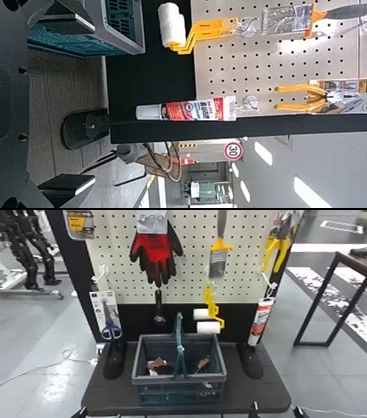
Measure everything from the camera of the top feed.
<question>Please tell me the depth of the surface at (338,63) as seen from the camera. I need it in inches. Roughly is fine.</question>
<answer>18 in or so.</answer>
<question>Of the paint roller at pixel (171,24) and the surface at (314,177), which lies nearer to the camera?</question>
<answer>the paint roller at pixel (171,24)</answer>
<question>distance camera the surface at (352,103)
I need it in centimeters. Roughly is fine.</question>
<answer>Maybe 43 cm.</answer>
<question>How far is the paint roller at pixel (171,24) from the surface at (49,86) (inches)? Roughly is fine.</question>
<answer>Somewhere around 11 in.</answer>
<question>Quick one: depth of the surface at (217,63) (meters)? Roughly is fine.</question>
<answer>That's 0.47 m.</answer>
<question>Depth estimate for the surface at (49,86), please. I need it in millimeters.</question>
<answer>It's 381 mm away.</answer>
